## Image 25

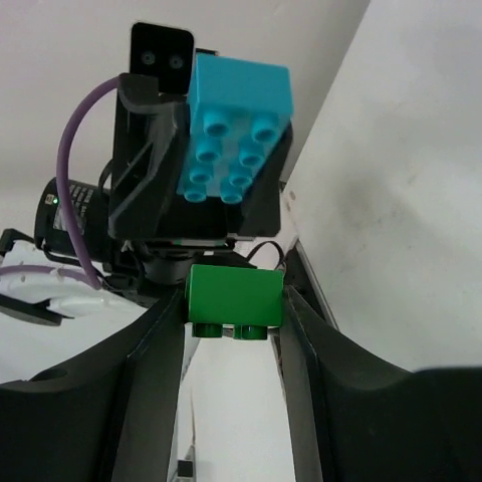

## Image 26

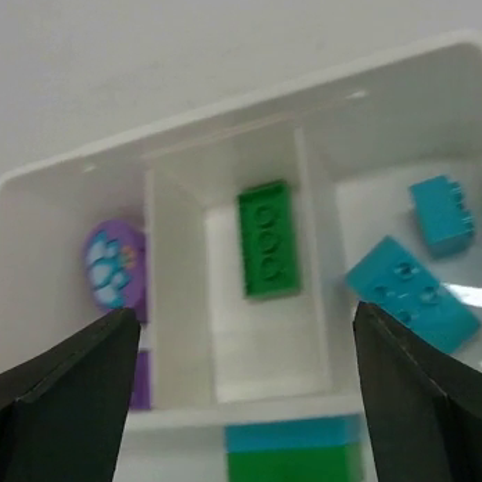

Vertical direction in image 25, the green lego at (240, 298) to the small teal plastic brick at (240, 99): up.
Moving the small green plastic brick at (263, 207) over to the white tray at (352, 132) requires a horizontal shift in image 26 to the right.
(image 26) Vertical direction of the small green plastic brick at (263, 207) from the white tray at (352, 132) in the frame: down
